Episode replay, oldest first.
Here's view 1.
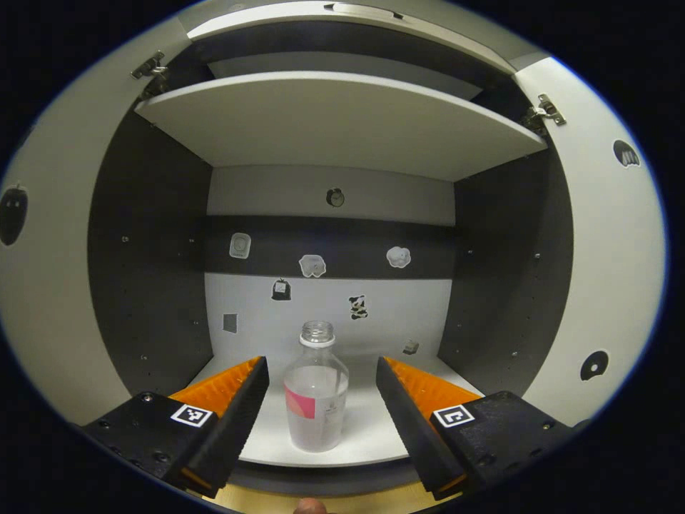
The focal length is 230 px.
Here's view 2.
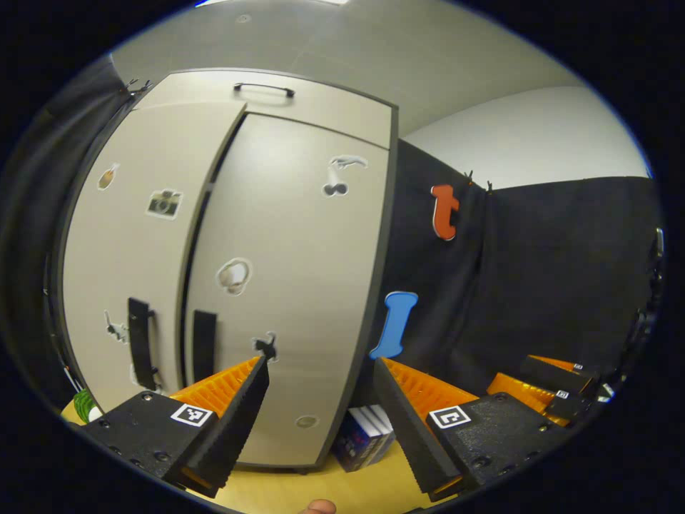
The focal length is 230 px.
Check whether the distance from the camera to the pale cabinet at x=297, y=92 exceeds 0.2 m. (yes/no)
Yes
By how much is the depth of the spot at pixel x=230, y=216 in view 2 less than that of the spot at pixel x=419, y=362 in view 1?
0.16 m
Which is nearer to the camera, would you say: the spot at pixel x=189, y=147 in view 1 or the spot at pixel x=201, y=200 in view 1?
The spot at pixel x=189, y=147 in view 1
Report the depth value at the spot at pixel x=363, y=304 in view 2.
0.32 m
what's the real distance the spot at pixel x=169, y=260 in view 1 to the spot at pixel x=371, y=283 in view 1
0.34 m
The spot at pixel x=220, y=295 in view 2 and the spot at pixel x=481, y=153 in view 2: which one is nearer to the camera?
The spot at pixel x=220, y=295 in view 2
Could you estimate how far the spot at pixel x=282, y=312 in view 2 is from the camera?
0.28 m
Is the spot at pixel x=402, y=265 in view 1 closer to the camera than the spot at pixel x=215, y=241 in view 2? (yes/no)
No
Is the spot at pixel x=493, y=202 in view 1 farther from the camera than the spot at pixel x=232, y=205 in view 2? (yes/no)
Yes
